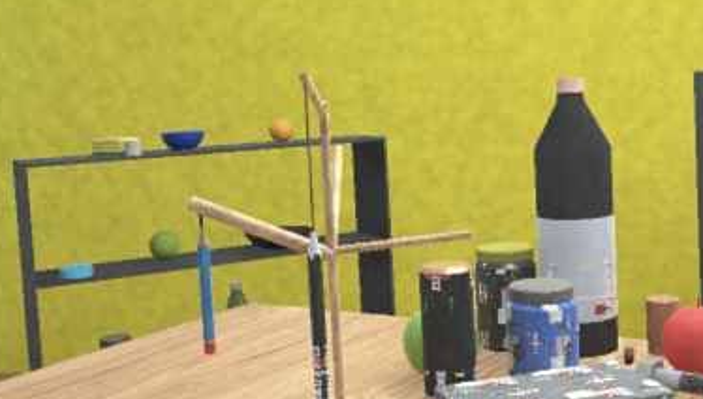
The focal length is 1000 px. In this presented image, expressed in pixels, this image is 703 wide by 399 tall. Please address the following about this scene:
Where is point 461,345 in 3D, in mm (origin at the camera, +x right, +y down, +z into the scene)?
(107, 141, 969)

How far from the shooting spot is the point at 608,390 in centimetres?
78.9

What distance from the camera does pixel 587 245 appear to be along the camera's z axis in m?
1.089

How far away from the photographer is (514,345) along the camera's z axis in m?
0.992

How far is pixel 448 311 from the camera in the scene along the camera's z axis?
96.3 centimetres

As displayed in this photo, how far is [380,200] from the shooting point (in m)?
2.583

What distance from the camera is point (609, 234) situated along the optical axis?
1102mm

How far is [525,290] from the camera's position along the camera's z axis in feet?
3.208

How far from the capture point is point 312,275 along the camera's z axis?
2.426 feet

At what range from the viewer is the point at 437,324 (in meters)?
0.968
